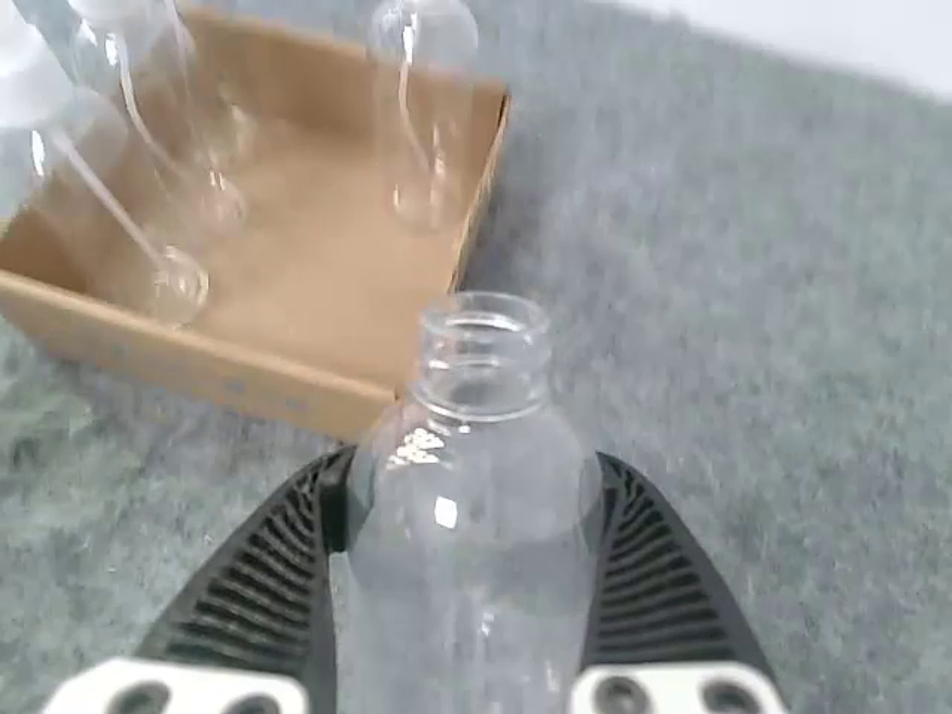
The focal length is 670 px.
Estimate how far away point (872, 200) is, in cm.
35.7
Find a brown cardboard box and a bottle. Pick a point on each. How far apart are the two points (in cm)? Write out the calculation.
Brown cardboard box: at (302, 338), depth ~ 28.8 cm
Bottle: at (438, 528), depth ~ 11.2 cm
Difference in the image plane ~ 8.1 cm
Depth difference = 28.8 - 11.2 = 17.6 cm
Distance = sqrt(difference in the image plane**2 + depth difference**2) = sqrt(8.1**2 + 17.6**2) = 19.4 cm
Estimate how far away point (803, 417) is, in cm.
29.1
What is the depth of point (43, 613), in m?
0.230
